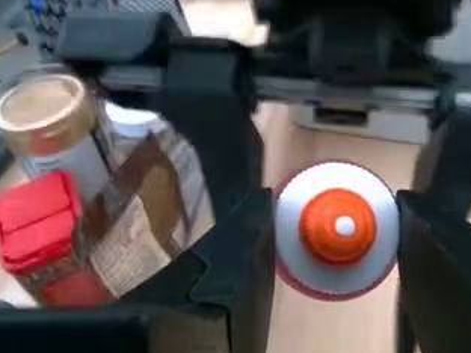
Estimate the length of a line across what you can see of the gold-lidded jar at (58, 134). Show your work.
Real size ≈ 5.7 cm
Edges: (19, 160), (96, 110)
Size in pixels = √((96 − 19)² + (160 − 110)²) = 92 px
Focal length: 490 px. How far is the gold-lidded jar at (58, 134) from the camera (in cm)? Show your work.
Depth = focal length × real size / size in pixels = 490 × 5.7 / 92 = 30.4 cm
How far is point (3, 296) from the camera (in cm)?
33.9
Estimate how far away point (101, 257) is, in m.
0.240
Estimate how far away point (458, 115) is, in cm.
13.6
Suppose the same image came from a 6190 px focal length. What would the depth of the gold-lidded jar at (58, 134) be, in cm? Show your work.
Depth = focal length × real size / size in pixels = 6190 × 5.7 / 92 = 383.5 cm
